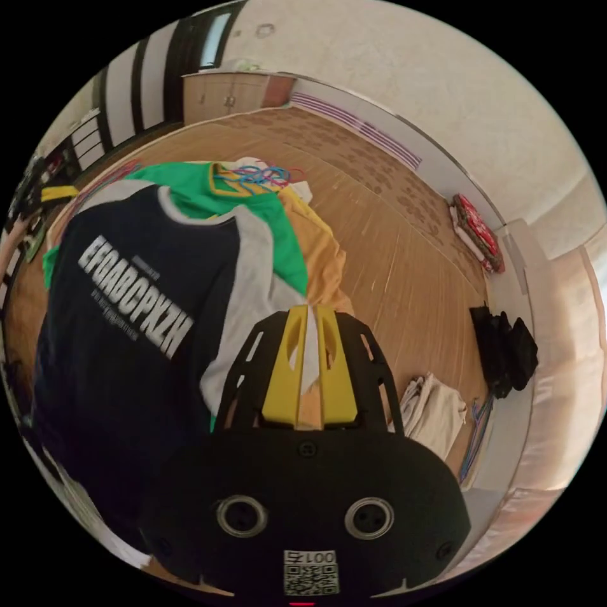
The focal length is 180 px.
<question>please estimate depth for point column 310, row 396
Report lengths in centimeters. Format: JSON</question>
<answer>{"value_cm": 30.8}</answer>
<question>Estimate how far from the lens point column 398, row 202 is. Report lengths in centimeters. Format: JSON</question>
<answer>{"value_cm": 78.6}</answer>
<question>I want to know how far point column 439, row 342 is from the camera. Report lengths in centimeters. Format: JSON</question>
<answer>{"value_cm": 51.8}</answer>
